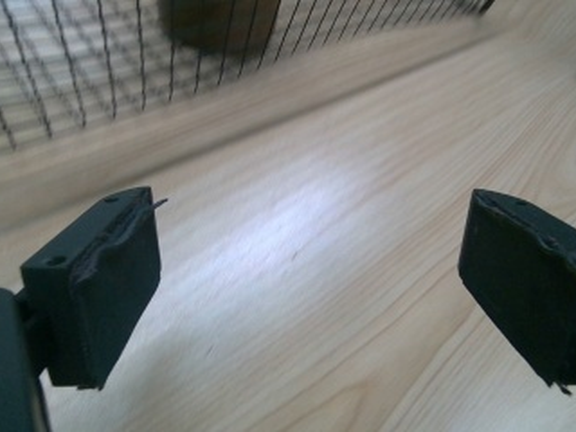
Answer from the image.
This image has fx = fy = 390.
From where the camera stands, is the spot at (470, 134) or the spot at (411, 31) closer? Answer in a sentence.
The spot at (470, 134) is nearer the lens.
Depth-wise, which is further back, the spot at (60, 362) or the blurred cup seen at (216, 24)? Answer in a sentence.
My answer is the blurred cup seen at (216, 24).
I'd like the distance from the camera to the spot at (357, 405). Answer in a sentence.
The camera is 13.9 cm from the spot at (357, 405).
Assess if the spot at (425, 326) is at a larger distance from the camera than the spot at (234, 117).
no
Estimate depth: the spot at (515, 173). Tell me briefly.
22.6 cm.
